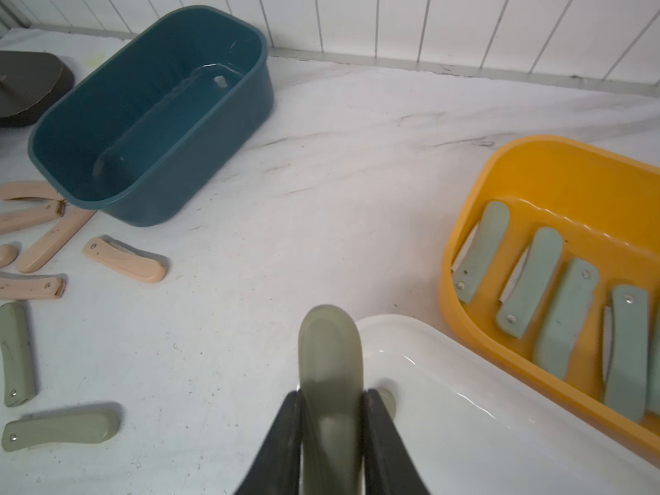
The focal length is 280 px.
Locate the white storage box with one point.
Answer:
(418, 338)

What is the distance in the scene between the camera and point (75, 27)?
1.627 ft

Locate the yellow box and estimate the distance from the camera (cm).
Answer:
(590, 171), 20.8 cm

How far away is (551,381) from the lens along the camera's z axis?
0.150 meters

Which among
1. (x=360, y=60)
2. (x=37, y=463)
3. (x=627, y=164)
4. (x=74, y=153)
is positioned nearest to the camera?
(x=627, y=164)

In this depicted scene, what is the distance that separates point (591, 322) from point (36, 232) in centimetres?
55.7

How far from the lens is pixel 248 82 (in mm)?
273

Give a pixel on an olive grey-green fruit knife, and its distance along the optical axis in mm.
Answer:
(330, 344), 92 mm

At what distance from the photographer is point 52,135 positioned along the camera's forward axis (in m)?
0.293

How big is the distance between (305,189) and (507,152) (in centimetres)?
18.4

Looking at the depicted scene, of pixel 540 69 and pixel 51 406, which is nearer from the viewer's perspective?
pixel 51 406

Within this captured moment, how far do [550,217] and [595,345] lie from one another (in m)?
0.102

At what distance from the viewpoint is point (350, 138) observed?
313 mm

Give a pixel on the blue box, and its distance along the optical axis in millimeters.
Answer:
(221, 147), 294 millimeters

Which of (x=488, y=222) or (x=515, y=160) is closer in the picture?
(x=515, y=160)

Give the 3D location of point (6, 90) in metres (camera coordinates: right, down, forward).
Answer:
(-0.462, -0.209, 0.399)

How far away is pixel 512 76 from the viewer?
0.332 meters

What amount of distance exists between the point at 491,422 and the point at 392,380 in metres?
0.073

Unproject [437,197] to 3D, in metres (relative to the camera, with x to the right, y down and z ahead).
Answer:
(0.107, -0.046, 0.274)

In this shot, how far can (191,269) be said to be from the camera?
279 millimetres

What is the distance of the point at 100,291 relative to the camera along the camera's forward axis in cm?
28.3
